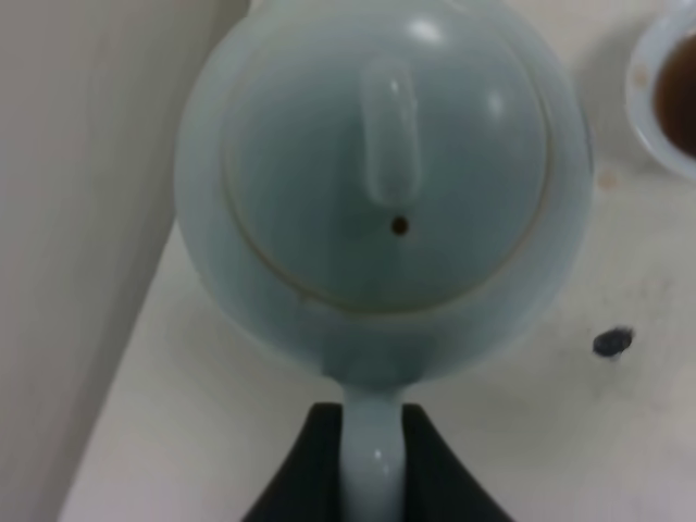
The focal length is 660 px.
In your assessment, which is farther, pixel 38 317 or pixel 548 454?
pixel 38 317

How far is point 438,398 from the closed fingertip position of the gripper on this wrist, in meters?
0.119

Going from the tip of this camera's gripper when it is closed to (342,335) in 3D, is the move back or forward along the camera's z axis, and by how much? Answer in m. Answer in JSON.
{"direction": "forward", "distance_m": 0.046}

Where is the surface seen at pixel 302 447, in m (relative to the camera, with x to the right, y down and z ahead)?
(-0.008, 0.028, 0.102)

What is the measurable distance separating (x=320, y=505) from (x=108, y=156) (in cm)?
27.4

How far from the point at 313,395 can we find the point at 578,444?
3.93 inches

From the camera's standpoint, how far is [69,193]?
30.9cm

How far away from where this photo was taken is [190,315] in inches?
11.67

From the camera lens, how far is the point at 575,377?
0.219 meters

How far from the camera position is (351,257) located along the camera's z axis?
0.169m

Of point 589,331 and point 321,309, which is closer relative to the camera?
point 321,309

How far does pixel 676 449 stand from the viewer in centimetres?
20.3

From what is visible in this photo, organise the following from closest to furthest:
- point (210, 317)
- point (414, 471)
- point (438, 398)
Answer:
point (414, 471) → point (438, 398) → point (210, 317)

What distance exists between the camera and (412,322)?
169mm

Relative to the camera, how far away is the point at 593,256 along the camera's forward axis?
8.73 inches

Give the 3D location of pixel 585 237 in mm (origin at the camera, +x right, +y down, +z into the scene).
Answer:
(78, -9, 224)

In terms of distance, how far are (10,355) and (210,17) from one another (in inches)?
7.74

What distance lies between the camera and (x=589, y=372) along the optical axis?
21.7cm

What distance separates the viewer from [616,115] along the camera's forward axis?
0.739 ft

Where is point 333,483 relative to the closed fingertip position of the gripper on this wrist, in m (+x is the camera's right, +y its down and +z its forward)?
(-0.006, 0.001, -0.029)

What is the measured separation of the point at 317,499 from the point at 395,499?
12 mm

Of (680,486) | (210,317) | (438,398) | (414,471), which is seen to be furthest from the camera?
(210,317)

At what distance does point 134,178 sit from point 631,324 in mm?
243

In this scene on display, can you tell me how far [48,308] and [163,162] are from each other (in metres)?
0.093

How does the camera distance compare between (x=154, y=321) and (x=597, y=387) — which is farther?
(x=154, y=321)

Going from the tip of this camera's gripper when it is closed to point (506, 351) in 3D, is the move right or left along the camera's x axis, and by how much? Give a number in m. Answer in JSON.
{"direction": "right", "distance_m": 0.050}

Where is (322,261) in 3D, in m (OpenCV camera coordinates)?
(-0.008, -0.001, 0.169)
